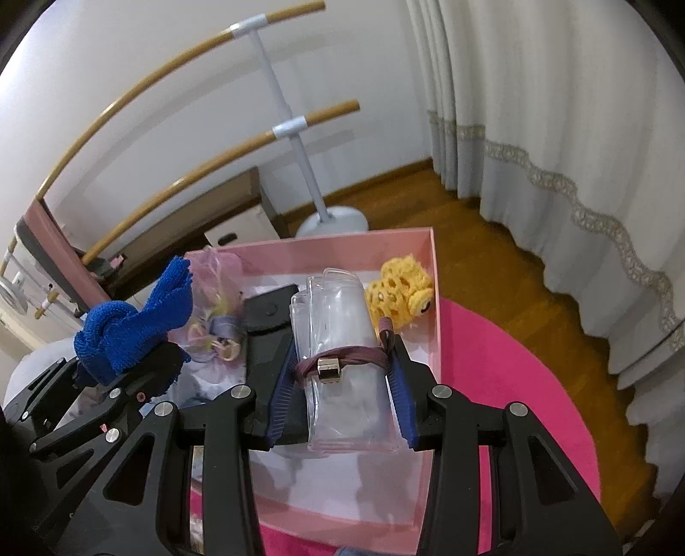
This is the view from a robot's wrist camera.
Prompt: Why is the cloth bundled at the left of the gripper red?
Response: It is blue, not red.

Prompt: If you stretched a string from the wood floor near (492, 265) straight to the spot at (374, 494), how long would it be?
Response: Approx. 1.090 m

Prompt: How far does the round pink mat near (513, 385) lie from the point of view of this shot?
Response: Approx. 0.154 m

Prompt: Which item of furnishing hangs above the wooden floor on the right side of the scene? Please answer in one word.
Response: Curtain

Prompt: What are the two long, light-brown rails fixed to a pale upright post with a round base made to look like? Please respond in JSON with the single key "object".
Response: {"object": "handrails"}

